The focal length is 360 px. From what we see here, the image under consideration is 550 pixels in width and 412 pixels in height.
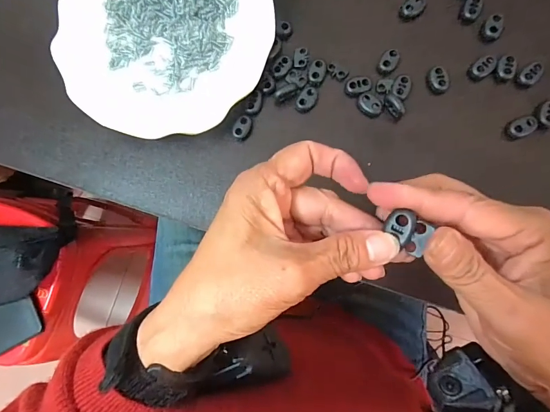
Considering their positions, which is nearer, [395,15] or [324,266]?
[324,266]

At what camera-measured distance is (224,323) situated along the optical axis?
0.167 meters

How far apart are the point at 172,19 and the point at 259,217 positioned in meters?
0.225

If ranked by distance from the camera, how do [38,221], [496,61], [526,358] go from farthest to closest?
[38,221] → [496,61] → [526,358]

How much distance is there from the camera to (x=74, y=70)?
11.69 inches

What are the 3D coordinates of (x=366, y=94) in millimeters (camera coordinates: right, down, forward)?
(74, -91, 294)

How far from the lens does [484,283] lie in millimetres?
173

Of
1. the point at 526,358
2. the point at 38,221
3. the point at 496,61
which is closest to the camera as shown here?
the point at 526,358

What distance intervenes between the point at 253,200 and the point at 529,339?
0.138 metres

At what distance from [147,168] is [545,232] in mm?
271

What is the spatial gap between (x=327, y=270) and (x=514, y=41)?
0.258 metres

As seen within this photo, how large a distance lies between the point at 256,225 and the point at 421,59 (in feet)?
0.730

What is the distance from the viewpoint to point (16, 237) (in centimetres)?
57.1

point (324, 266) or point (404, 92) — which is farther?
point (404, 92)

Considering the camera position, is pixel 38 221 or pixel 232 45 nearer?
pixel 232 45

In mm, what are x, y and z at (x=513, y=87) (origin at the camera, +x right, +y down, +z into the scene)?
(189, -95, 293)

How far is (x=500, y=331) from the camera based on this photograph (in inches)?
6.75

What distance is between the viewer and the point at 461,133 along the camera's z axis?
29.8cm

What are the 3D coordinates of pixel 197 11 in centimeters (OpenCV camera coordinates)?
(-6.6, -16.6, 30.1)

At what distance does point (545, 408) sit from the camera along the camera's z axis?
200mm

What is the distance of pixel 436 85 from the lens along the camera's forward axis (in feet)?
0.960

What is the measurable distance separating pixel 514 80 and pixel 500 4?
6.5 cm

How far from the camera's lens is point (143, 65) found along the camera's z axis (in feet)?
1.012
